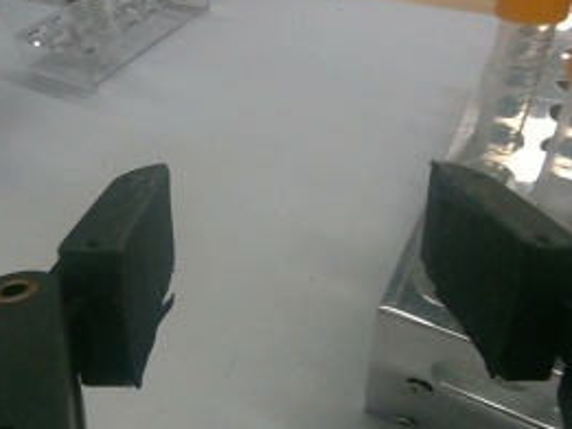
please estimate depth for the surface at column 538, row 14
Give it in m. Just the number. 0.14
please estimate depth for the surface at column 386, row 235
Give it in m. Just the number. 0.24
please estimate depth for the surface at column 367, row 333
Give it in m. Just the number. 0.21
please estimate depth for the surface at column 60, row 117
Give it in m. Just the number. 0.34
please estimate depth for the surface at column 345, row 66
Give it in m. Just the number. 0.36
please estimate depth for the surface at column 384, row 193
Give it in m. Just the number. 0.26
